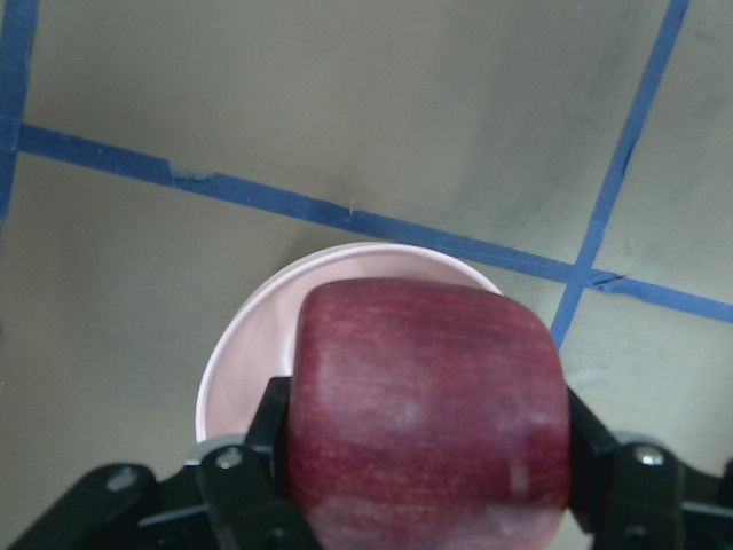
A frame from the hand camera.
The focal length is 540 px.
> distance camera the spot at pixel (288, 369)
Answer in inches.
Around 8.2 in.
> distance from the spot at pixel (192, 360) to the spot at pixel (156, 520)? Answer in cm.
Around 13.1 cm.
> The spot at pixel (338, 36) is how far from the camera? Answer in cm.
Around 20.3 cm.
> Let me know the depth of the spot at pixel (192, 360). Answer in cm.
Around 22.3 cm.
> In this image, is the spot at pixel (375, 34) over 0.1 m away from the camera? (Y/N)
Y.
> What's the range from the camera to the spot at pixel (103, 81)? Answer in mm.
Around 188 mm.
